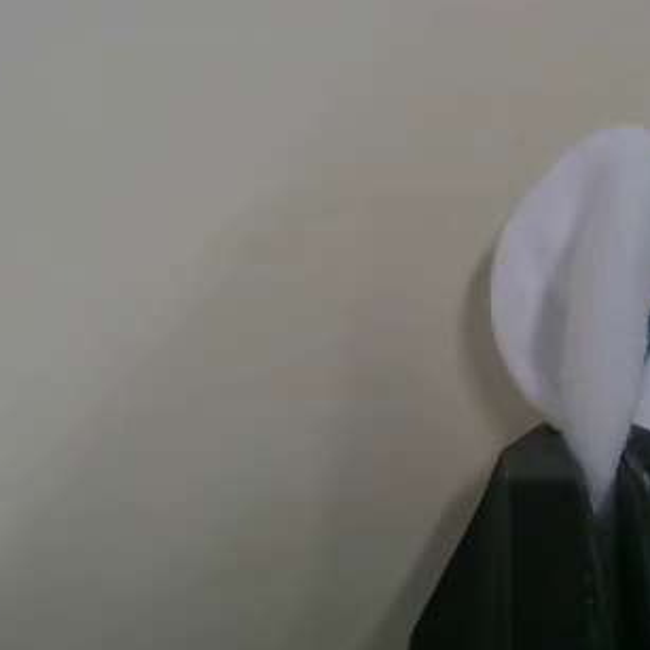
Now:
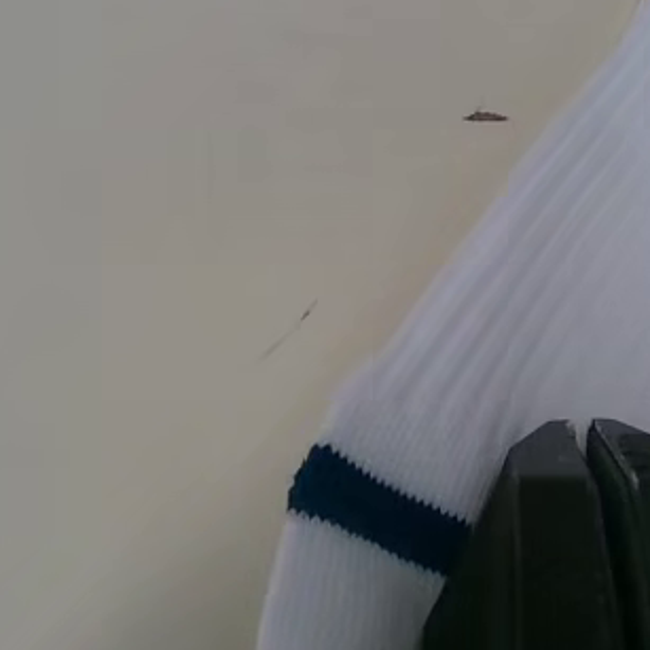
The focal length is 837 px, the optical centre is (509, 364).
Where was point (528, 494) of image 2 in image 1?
on the gripper
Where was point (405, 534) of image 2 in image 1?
moved
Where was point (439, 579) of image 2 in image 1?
moved
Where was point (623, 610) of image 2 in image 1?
on the gripper
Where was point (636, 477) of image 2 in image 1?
on the gripper
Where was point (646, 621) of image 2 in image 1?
on the gripper
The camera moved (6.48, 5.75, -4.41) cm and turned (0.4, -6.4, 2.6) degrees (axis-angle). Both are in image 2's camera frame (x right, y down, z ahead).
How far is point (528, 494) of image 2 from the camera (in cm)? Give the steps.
Match in image 1: it moves with the camera, so can't triangulate
Depth ~ 7.1 cm
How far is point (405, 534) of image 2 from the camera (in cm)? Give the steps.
Match in image 1: it moved, so can't triangulate
Depth ~ 8.5 cm
